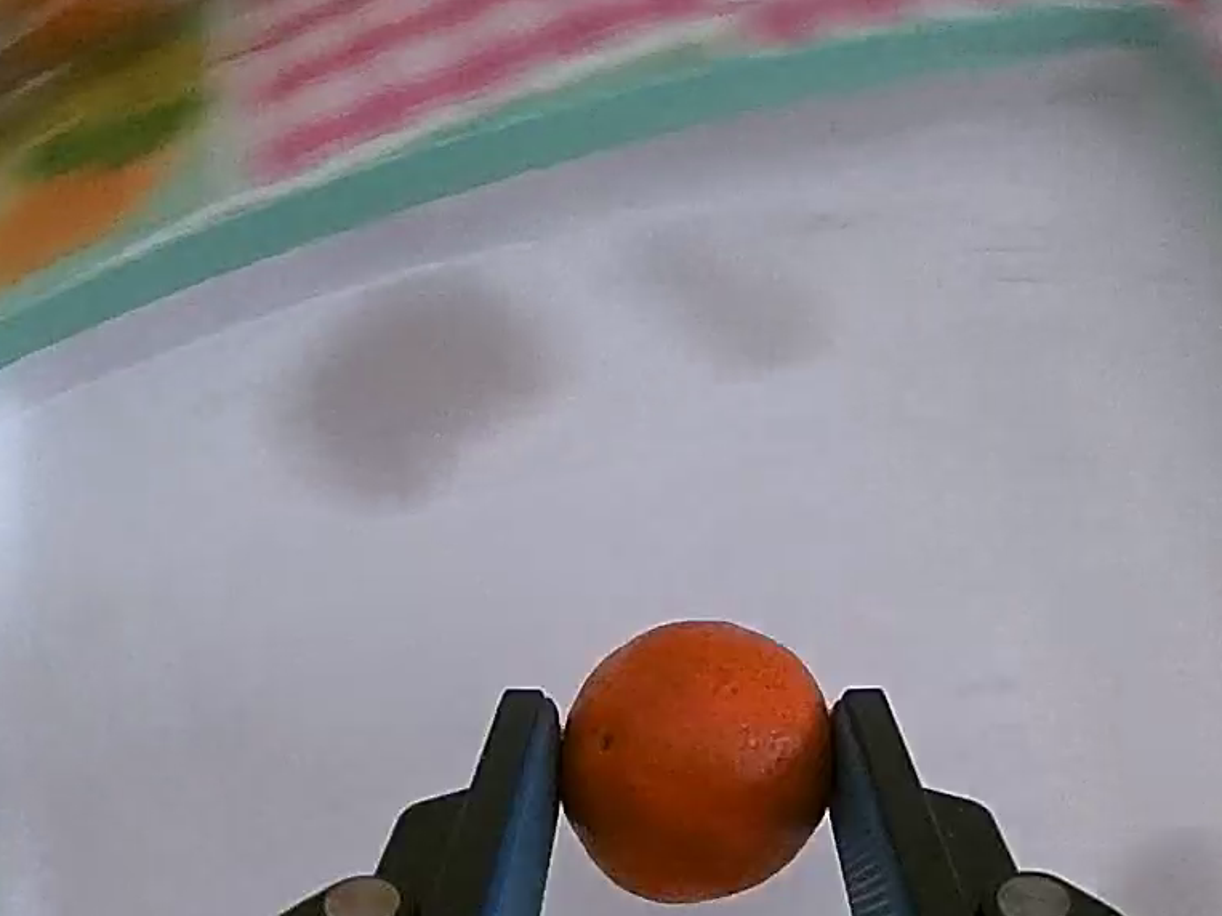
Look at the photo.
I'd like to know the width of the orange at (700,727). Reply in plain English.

Around 30 millimeters, I'd say.

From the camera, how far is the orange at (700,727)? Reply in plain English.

Roughly 100 millimeters from the viewpoint.

